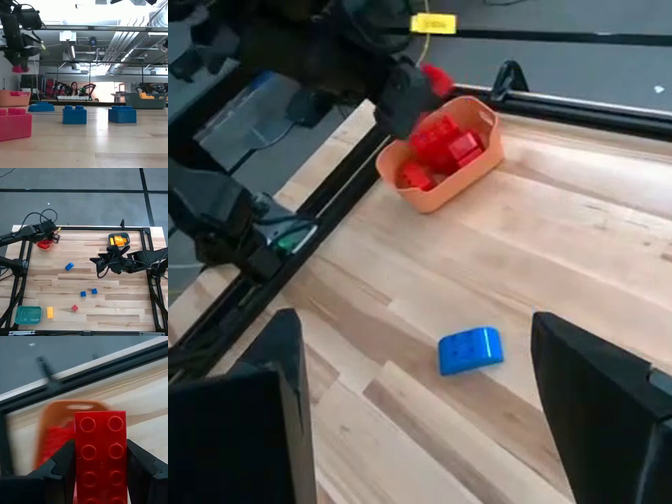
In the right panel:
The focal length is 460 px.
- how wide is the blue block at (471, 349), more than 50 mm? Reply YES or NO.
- NO.
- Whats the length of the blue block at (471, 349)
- 62 mm.
